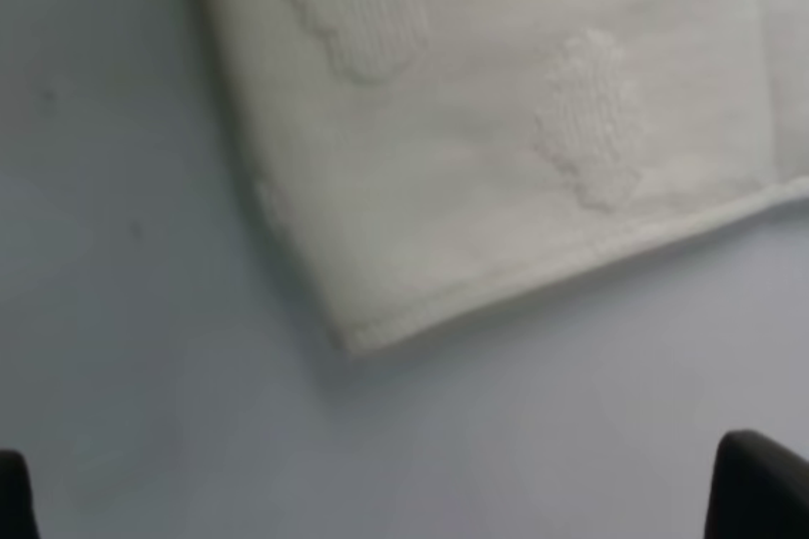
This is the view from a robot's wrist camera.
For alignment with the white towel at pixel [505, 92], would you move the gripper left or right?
right
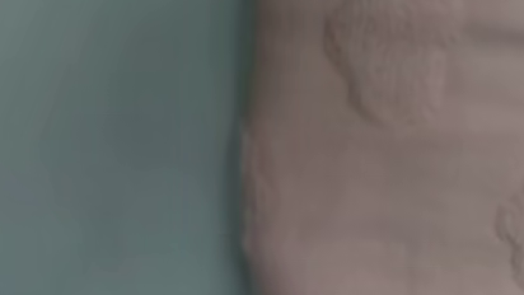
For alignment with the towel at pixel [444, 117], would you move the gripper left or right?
right
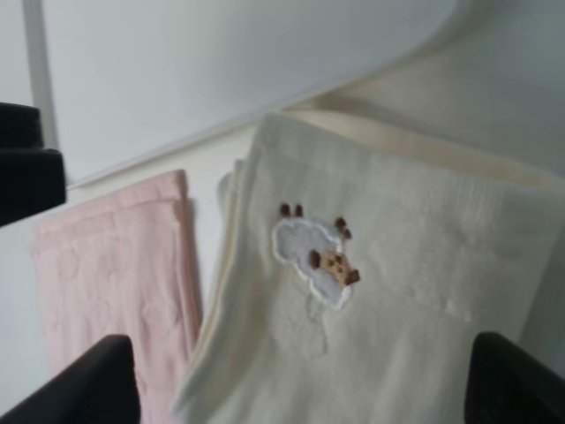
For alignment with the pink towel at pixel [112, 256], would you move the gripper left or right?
left
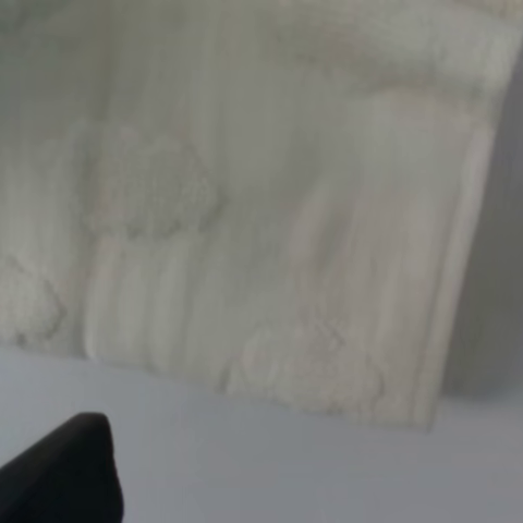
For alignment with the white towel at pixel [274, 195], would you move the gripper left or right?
left
